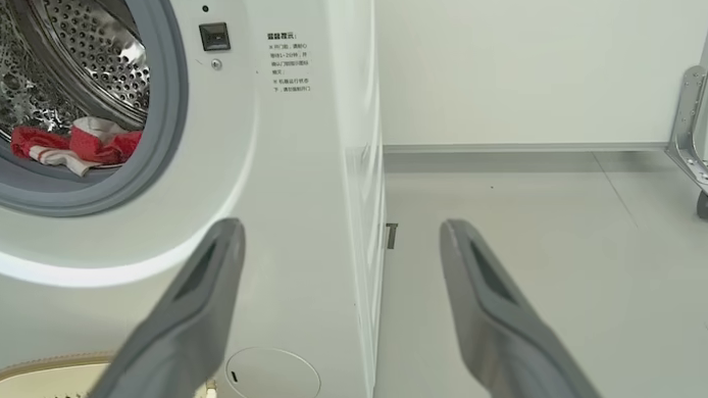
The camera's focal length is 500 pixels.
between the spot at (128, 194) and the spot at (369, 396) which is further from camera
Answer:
spot at (369, 396)
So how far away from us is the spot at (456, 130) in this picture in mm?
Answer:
1034
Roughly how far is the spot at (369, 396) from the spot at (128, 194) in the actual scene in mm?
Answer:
342
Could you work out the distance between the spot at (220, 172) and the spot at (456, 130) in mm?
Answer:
685
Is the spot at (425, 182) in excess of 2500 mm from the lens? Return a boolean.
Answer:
false
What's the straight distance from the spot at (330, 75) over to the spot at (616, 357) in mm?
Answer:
552
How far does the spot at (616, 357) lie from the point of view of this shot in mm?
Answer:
666
